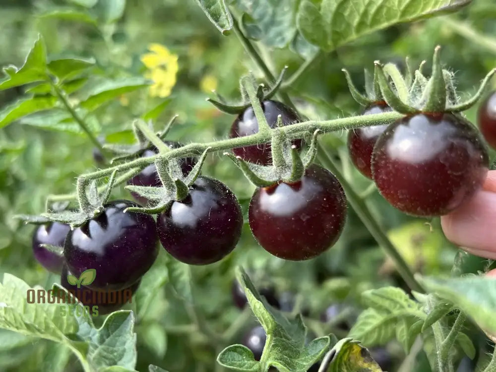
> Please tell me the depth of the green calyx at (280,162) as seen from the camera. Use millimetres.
185 mm, roughly.
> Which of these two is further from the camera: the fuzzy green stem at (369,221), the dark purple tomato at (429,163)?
That would be the fuzzy green stem.
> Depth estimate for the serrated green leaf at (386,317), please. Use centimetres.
It's roughly 22.3 cm from the lens.
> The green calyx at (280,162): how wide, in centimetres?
That'd be about 1.8 cm.
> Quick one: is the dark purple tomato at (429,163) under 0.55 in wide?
no
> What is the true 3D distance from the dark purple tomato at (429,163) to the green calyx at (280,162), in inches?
Around 1.4 in, point to point.
